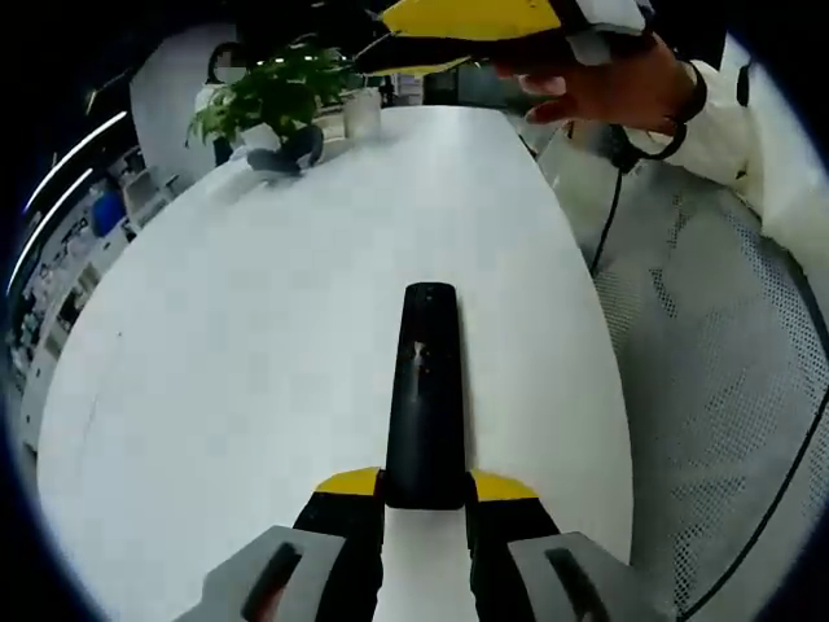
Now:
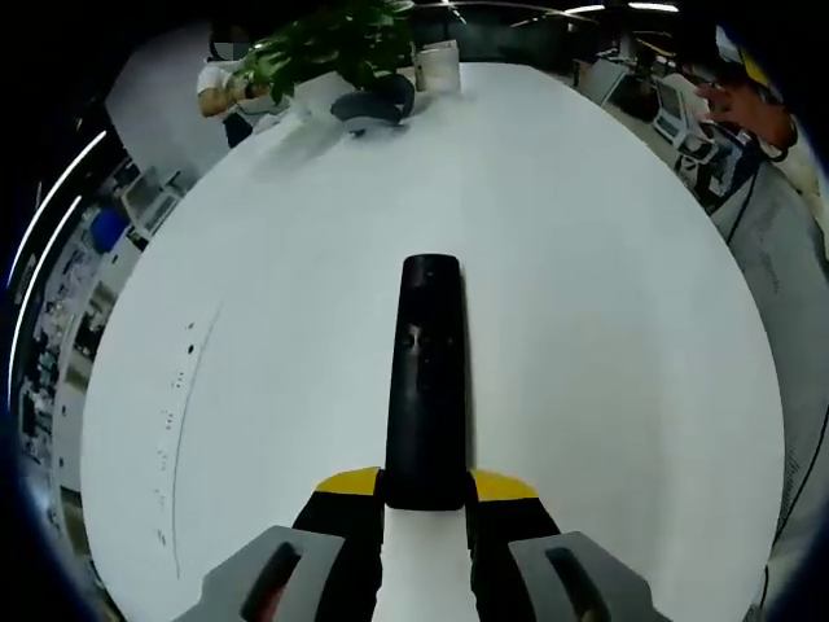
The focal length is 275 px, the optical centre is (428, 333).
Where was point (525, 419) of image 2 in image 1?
[211, 395]
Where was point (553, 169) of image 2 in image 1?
[371, 210]
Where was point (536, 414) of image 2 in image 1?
[217, 394]
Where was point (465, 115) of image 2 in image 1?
[354, 165]
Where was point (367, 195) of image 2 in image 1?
[232, 240]
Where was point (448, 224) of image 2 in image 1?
[251, 265]
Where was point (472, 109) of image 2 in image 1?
[367, 157]
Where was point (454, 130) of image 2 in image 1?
[329, 180]
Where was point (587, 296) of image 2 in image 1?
[294, 319]
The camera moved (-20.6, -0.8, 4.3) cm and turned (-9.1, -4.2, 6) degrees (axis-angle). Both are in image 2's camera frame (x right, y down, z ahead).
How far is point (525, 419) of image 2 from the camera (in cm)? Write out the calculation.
Match in image 1: (211, 395)
Lens distortion: too large to triangulate
Estimated depth ≈ 13.7 cm
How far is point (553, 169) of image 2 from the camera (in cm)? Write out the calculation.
Match in image 1: (371, 210)
Lens distortion: too large to triangulate
Estimated depth ≈ 24.2 cm
